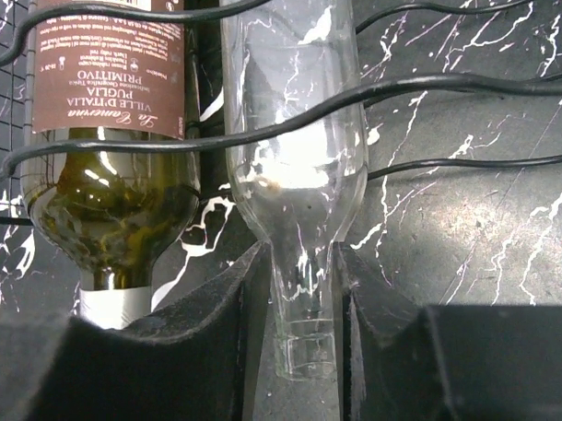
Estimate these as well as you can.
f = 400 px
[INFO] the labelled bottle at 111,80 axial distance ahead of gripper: 6.0 cm
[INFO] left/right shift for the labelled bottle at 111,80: Left 7.6 cm
